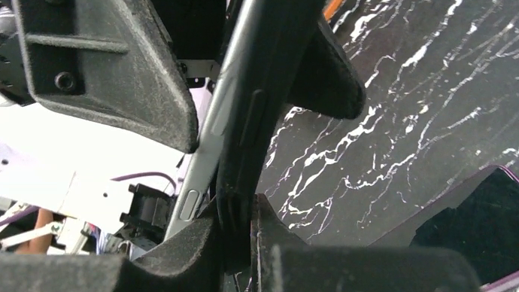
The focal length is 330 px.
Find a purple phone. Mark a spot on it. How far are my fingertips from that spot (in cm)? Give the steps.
Where the fingertips would meet: pixel (239, 200), depth ≈ 14.9 cm
Purple phone: pixel (489, 221), depth ≈ 21.7 cm
Ahead = object depth − fingertip depth = 21.7 − 14.9 = 6.8 cm
Right of the fingertips ≈ 16.4 cm
Down from the fingertips ≈ 2.3 cm
Straight-line distance = √(ahead² + right² + down²) = √(6.8² + 16.4² + 2.3²) = 17.9 cm
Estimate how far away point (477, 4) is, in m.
0.299
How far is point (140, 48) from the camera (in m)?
0.087
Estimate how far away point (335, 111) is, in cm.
13.3
